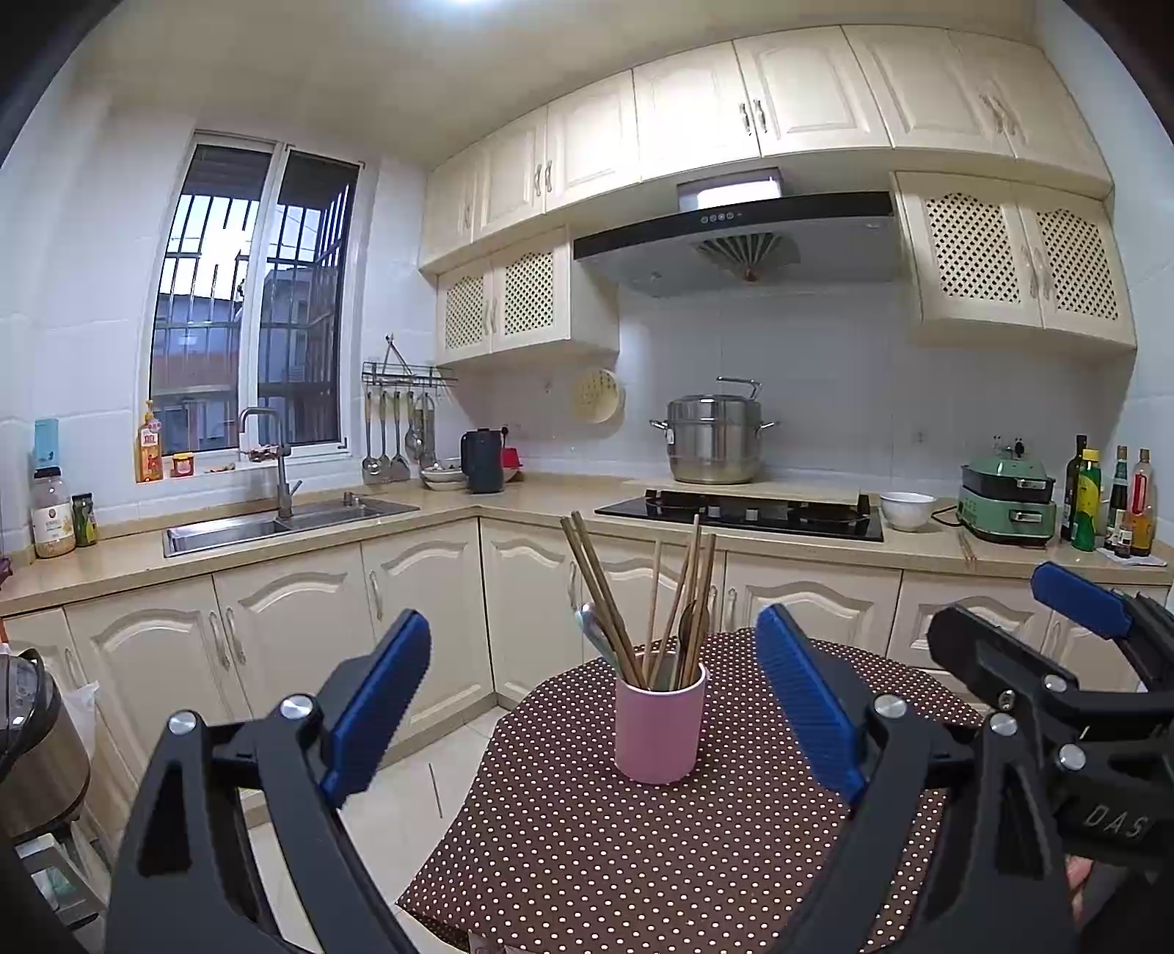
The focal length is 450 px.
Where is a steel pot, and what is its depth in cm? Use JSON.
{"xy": [714, 439], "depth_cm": 118.9}
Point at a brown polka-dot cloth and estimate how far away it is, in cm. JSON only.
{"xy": [661, 845], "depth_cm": 27.8}
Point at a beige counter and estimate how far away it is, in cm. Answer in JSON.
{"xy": [456, 511], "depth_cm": 136.4}
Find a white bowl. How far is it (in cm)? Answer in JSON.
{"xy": [908, 508], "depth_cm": 88.0}
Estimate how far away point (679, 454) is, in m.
1.253
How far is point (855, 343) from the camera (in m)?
1.222
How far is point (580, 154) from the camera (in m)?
1.214
